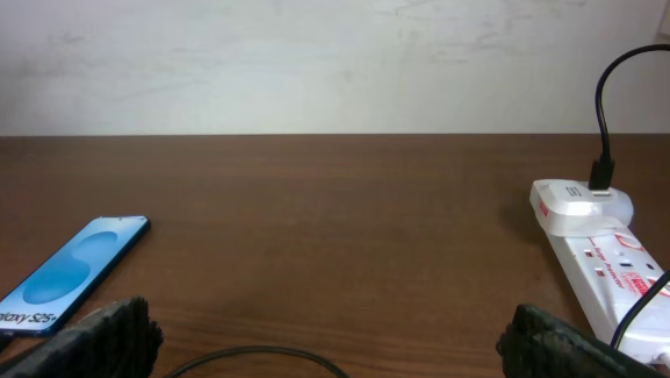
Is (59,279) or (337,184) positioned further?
(337,184)

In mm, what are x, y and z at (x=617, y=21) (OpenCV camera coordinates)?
(371, -220, 488)

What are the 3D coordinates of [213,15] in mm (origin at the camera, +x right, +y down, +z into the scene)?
(-180, -255, 546)

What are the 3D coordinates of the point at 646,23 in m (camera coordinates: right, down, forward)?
(0.406, -0.215, 0.485)

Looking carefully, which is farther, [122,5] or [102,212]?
[122,5]

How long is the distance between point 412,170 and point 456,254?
0.17 metres

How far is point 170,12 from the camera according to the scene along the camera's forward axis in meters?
0.55

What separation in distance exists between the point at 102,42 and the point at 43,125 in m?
0.23

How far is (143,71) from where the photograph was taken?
1.991ft

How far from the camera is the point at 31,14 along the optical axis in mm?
579

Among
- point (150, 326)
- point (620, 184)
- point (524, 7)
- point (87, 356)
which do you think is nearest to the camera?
point (87, 356)

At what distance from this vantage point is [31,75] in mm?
635

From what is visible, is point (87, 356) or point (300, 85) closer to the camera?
point (87, 356)

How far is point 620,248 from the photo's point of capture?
31.6 centimetres

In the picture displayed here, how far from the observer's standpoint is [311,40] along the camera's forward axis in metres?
0.55

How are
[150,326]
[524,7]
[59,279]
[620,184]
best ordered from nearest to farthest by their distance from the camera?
[150,326] < [59,279] < [620,184] < [524,7]

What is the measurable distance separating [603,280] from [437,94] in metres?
0.36

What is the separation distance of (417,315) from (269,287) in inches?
5.11

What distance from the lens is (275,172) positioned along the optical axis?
1.721 feet

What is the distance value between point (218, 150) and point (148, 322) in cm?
53.4

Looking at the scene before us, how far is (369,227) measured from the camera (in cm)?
40.5

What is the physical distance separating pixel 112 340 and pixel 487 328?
0.28 m

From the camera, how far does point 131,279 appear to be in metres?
0.36
